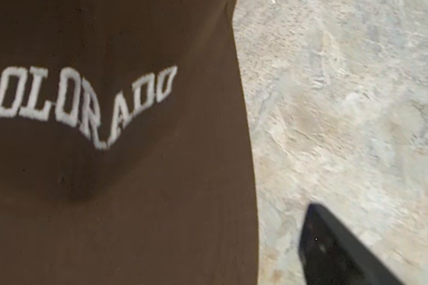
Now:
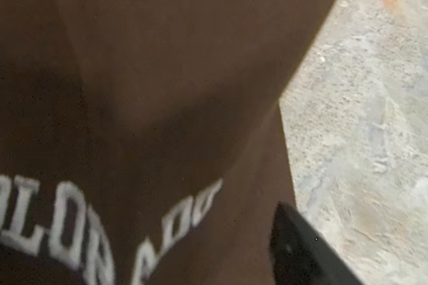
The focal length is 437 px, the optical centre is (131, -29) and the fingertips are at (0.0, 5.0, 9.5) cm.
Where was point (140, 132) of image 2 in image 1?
[119, 27]
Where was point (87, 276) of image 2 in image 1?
[82, 127]
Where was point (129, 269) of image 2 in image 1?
[110, 114]
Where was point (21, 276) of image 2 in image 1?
[36, 136]
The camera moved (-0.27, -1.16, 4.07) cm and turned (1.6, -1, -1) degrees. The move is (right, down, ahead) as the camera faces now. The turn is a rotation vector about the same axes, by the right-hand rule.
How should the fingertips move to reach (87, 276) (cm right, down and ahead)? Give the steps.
In image 1: (82, 127)
Lens distortion: small
With the camera's turn undone = (82, 127) rotated by (-1.6, 1, 1) degrees = (86, 140)
Parallax in y = 140 − 276 = -136 px
Pixels from centre = 140 − (-29) = 169 px
Depth = (focal length × move down − pixels from centre × move ahead) ÷ parallax = (437 × (-1.16) − 169 × 4.07) ÷ (-136) = (-506.92 − 687.83) ÷ (-136) = -1194.75 ÷ (-136) = 8.8 cm
Right of the camera ≈ -0.9 cm
Down from the camera ≈ 5.8 cm
Offset = (right, down, depth) − fingertips = (-0.9, 5.8, 8.8) − (0.0, 5.0, 9.5) = (-0.9, 0.8, -0.7) cm
Between the fingers? yes
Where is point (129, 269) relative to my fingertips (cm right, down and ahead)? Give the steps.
In image 1: (110, 114)
Lens distortion: small
With the camera's turn undone = (110, 114) rotated by (-1.6, 1, 1) degrees = (115, 127)
Parallax in y = 127 − 269 = -142 px
Pixels from centre = 127 − (-29) = 156 px
Depth = (focal length × move down − pixels from centre × move ahead) ÷ parallax = (437 × (-1.16) − 156 × 4.07) ÷ (-142) = (-506.92 − 634.92) ÷ (-142) = -1141.84 ÷ (-142) = 8.0 cm
Right of the camera ≈ 0.0 cm
Down from the camera ≈ 5.1 cm
Offset = (right, down, depth) − fingertips = (0.0, 5.1, 8.0) − (0.0, 5.0, 9.5) = (0.0, 0.1, -1.5) cm
Between the fingers? yes
